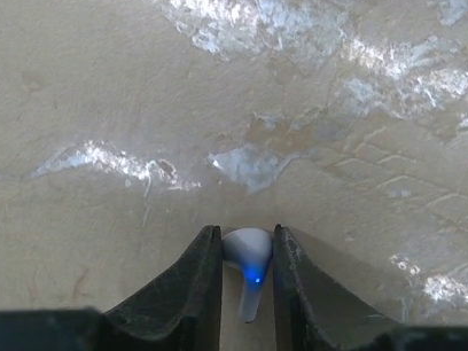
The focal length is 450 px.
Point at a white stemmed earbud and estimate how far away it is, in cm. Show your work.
Position in the image: (248, 246)
Opposite edges: (247, 228), (247, 321)
Size in pixels = 321 - 228 = 93 px
Real size ≈ 3.3 cm
Distance = focal length * real size / size in pixels = 450 * 3.3 / 93 = 16.0 cm
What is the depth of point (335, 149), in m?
0.145
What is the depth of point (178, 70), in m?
0.151
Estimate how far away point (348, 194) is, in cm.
14.6
